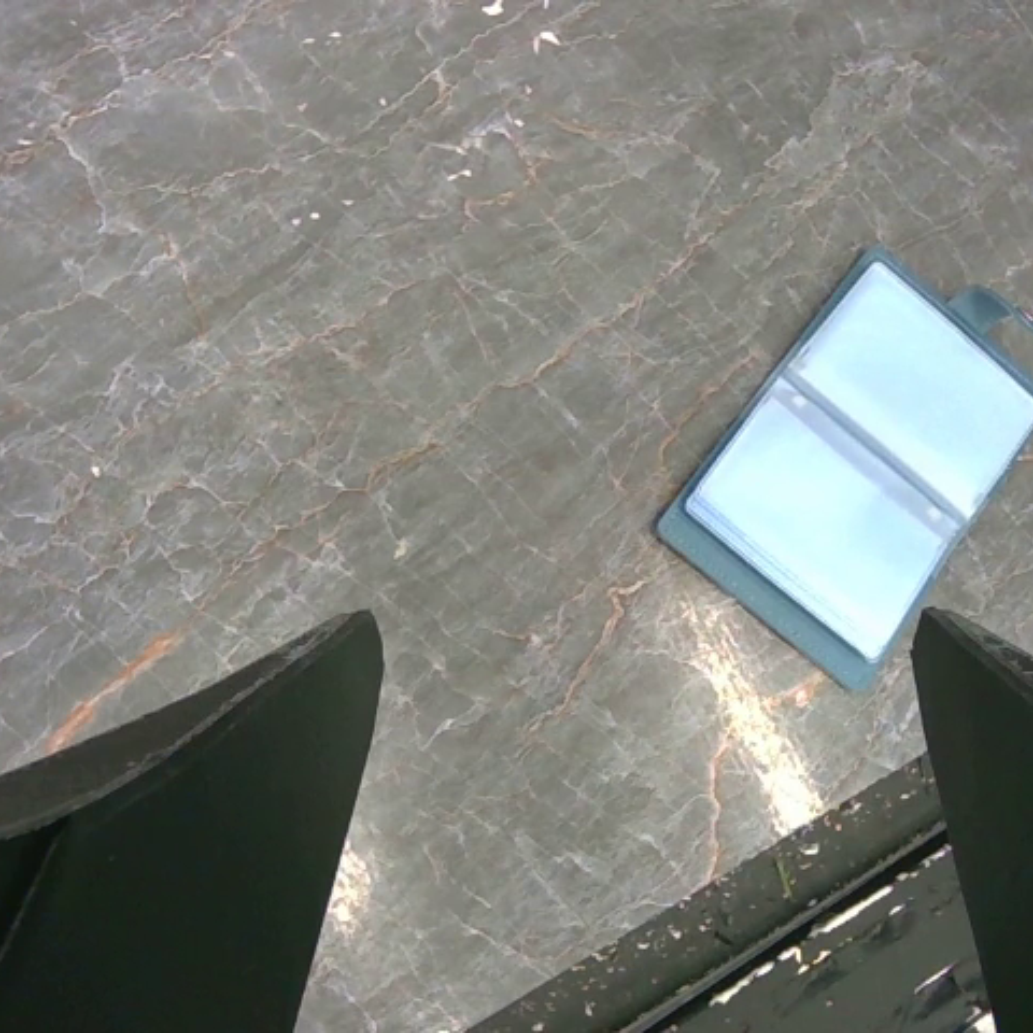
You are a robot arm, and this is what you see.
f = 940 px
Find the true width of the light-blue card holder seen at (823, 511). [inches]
3.9 inches
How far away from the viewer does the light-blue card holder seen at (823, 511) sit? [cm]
36.6 centimetres
